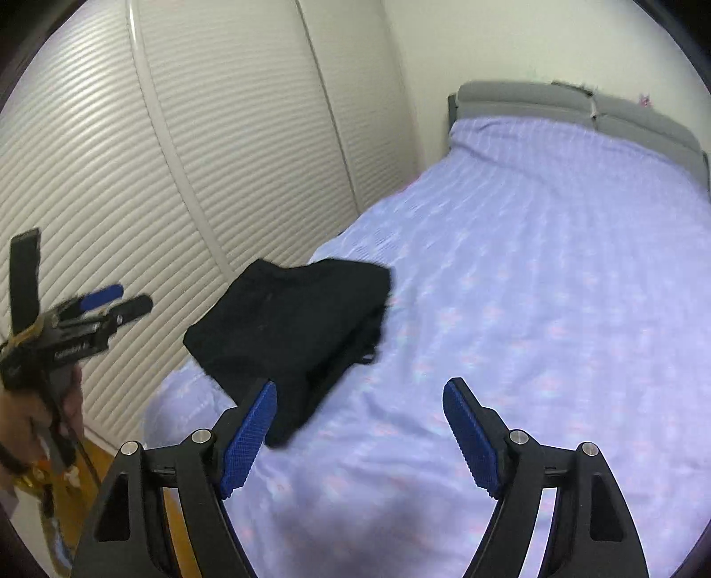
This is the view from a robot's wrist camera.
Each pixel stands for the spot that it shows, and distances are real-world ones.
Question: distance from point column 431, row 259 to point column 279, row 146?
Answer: 102.8 centimeters.

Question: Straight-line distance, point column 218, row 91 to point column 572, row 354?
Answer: 132.3 centimeters.

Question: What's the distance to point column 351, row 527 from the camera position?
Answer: 19.8 centimeters.

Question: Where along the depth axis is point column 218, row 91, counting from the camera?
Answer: 73.8 centimeters.

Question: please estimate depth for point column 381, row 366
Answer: 32.8 centimeters.

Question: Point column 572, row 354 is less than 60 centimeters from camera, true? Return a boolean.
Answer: True

